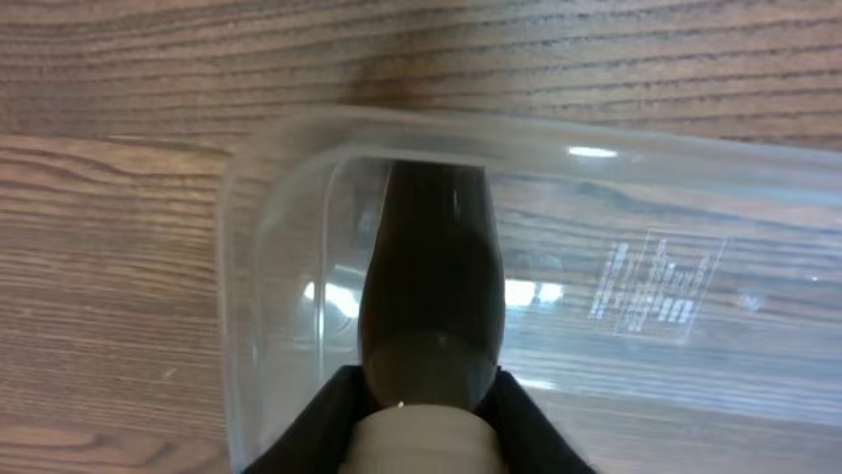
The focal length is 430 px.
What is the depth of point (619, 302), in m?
0.17
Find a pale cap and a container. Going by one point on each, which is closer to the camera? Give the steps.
Pale cap: pixel (421, 445), depth: about 6.4 cm
Container: pixel (240, 265), depth: about 18.3 cm
Compare the depths: 6.4 < 18.3
Closer: pale cap
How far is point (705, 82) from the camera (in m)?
0.14
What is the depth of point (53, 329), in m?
0.21
